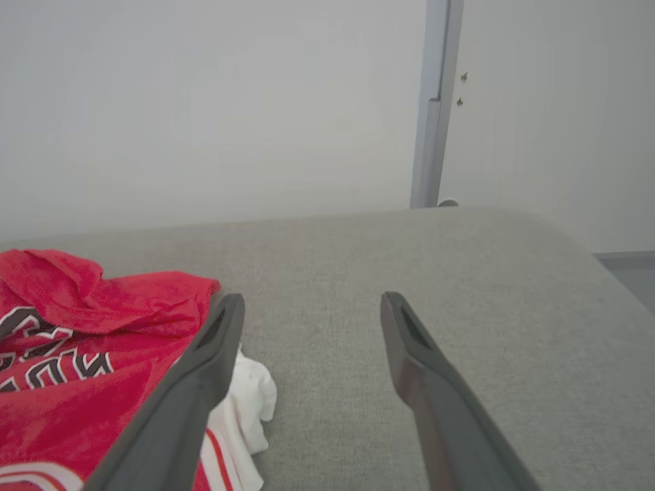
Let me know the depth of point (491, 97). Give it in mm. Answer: Its depth is about 623 millimetres.
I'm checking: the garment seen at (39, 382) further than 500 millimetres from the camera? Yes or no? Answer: no
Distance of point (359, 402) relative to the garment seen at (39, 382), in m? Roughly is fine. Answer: 0.23 metres or so.
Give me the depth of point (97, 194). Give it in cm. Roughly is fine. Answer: Around 59 centimetres.
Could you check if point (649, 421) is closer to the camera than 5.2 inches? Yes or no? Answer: no
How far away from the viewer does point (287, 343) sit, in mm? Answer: Somewhere near 271 millimetres.
